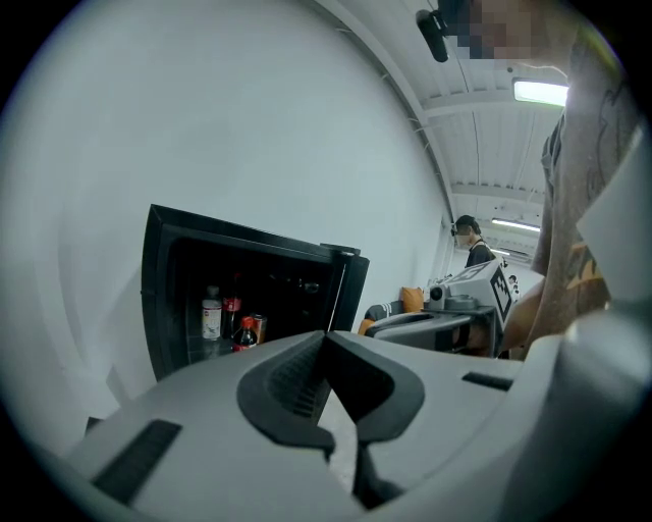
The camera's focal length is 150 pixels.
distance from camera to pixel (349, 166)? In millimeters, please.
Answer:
Approximately 855mm.
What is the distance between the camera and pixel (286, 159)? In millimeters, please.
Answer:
Approximately 599mm.
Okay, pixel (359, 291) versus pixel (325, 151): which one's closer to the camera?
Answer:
Pixel (359, 291).
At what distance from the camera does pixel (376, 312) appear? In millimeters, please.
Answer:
Approximately 1336mm.
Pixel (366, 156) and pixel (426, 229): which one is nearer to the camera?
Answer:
Pixel (366, 156).
